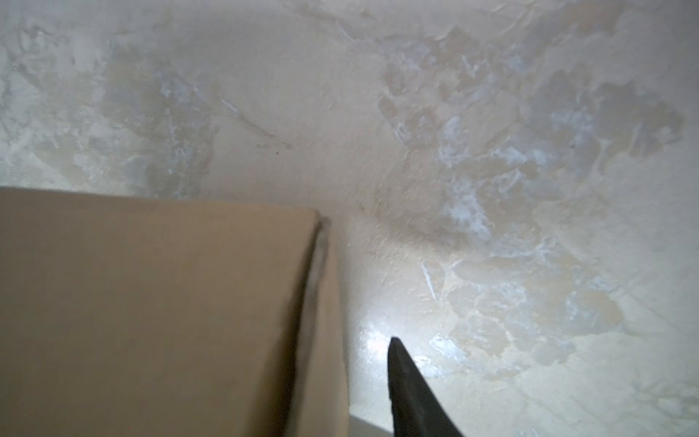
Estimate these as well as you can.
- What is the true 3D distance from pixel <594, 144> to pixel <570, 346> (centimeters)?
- 9.5 centimeters
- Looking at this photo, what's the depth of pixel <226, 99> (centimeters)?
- 13.0 centimeters
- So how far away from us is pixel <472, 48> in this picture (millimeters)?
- 109 millimeters
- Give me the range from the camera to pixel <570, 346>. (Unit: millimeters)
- 127 millimeters
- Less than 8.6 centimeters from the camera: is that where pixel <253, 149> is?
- no
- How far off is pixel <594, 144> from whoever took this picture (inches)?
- 4.3 inches
